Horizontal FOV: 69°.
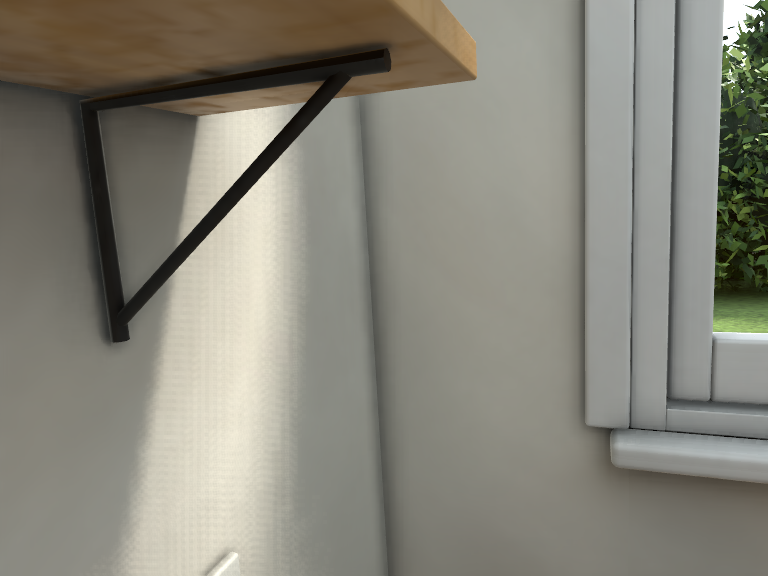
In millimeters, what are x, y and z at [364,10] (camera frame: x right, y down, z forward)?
(-7, -97, 196)

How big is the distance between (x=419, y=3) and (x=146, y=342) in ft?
0.84

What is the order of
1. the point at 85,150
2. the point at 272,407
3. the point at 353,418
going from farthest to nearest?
1. the point at 353,418
2. the point at 272,407
3. the point at 85,150

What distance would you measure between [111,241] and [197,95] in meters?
0.10

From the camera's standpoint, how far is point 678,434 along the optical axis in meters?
0.59

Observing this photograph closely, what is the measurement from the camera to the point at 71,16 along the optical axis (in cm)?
18.6

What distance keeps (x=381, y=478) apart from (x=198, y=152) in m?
0.50

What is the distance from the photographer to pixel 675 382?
0.61 metres

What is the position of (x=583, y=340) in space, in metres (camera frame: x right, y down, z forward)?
(0.222, 0.058, 0.622)

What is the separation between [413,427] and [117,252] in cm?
48.0

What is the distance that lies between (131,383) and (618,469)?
20.90 inches

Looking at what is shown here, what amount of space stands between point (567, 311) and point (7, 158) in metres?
0.53

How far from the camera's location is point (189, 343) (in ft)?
1.28

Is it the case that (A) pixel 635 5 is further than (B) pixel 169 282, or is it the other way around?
(A) pixel 635 5

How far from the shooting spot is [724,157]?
592.3 cm

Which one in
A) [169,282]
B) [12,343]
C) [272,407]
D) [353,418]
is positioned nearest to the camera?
[12,343]

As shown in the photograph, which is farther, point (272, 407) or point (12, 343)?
point (272, 407)

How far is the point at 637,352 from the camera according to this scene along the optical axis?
0.60 meters

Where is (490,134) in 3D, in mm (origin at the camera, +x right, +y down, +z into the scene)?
(118, -170, 620)

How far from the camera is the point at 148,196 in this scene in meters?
0.35

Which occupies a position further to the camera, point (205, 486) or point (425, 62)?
point (205, 486)

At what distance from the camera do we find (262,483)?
0.47 meters

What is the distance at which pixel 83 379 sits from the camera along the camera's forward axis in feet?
1.01
